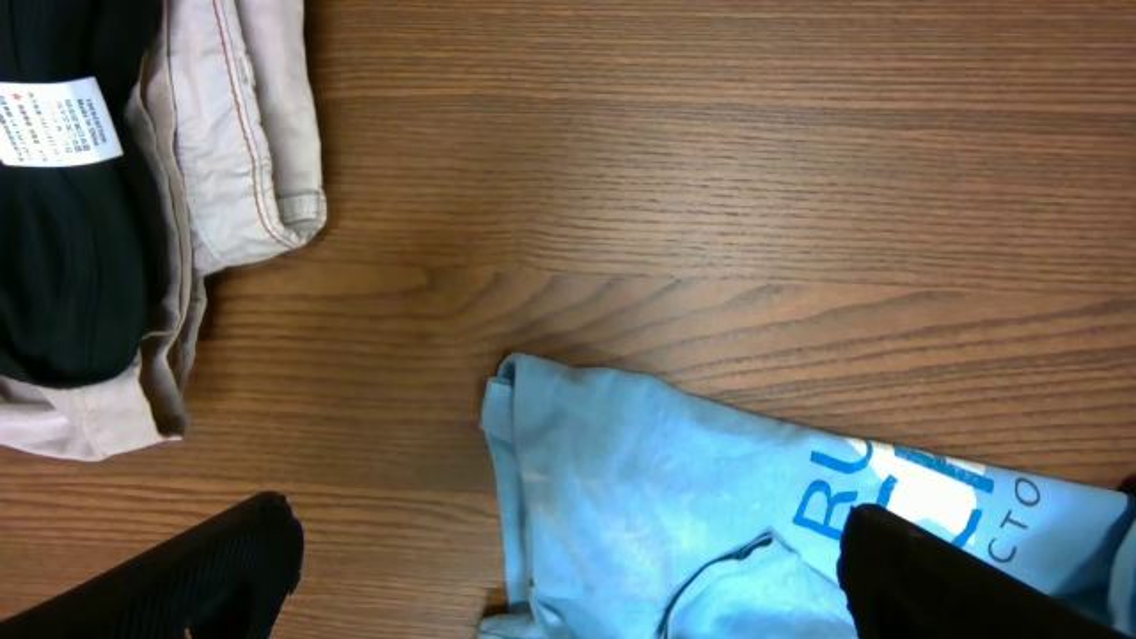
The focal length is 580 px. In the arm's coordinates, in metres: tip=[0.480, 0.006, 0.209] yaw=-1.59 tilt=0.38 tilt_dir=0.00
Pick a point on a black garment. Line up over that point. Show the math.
Black garment: pixel (84, 267)
Going straight down, the gripper lands at: (569, 352)
Error right in the image ≈ -0.174 m
Error up in the image ≈ 0.042 m
Image right, in the arm's axes = (cos(yaw), sin(yaw)) = (cos(-1.59), sin(-1.59)) = (-0.019, -1.000)
Image up, in the arm's axes = (-sin(yaw), cos(yaw)) = (1.000, -0.019)
Move = error right × image right + error up × image up = -0.174 × (-0.019, -1.000) + 0.042 × (1.000, -0.019) = (0.045, 0.173) m
Goal = tip + move = (0.480, 0.006) + (0.045, 0.173) = (0.525, 0.179) m
Length of the move = √(0.045² + 0.173²) = 0.179 m
Lined up already (within 0.02 m)? 0.179 ≥ 0.02, so no
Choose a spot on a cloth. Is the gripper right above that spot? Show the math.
Cloth: pixel (680, 497)
Going straight down, the gripper lands at: (569, 352)
Error right in the image ≈ 0.057 m
Error up in the image ≈ -0.070 m
Image right, in the arm's axes = (cos(yaw), sin(yaw)) = (cos(-1.59), sin(-1.59)) = (-0.019, -1.000)
Image up, in the arm's axes = (-sin(yaw), cos(yaw)) = (1.000, -0.019)
Move = error right × image right + error up × image up = 0.057 × (-0.019, -1.000) + (-0.070) × (1.000, -0.019) = (-0.071, -0.056) m
Goal = tip + move = (0.480, 0.006) + (-0.071, -0.056) = (0.409, -0.050) m
Length of the move = √((-0.071)² + (-0.056)²) = 0.090 m
Lined up (within 0.02 m)? 0.090 ≥ 0.02, so no
